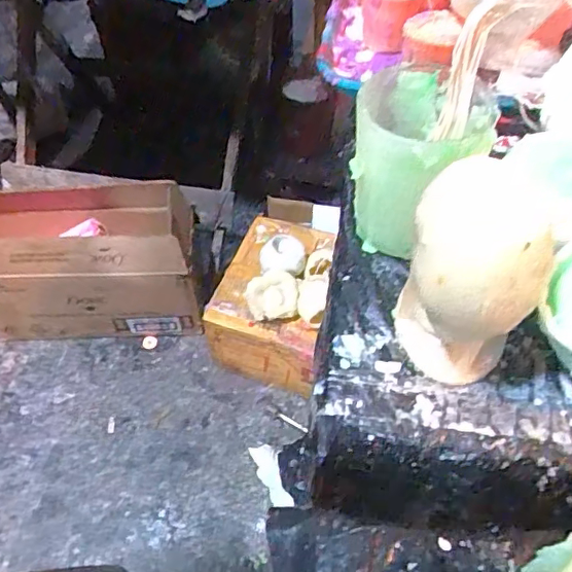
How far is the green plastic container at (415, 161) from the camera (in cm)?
33.6
